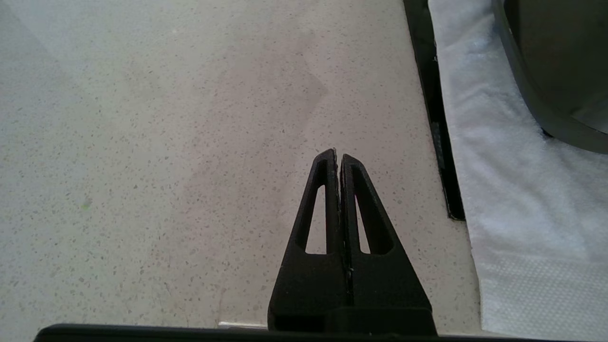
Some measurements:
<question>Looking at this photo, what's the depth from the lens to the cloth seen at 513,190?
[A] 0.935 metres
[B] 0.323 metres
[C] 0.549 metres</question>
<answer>[B] 0.323 metres</answer>
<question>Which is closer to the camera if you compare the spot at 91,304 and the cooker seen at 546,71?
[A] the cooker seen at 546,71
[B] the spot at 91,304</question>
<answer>[B] the spot at 91,304</answer>
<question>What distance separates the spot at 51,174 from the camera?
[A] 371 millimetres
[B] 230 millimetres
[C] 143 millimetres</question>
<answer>[A] 371 millimetres</answer>
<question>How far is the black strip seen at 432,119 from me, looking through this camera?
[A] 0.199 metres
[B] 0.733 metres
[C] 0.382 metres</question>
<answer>[C] 0.382 metres</answer>
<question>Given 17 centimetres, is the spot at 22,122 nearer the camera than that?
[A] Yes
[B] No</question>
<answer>[B] No</answer>
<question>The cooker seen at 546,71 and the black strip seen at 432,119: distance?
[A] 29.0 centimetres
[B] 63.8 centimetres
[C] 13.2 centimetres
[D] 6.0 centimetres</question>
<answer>[C] 13.2 centimetres</answer>
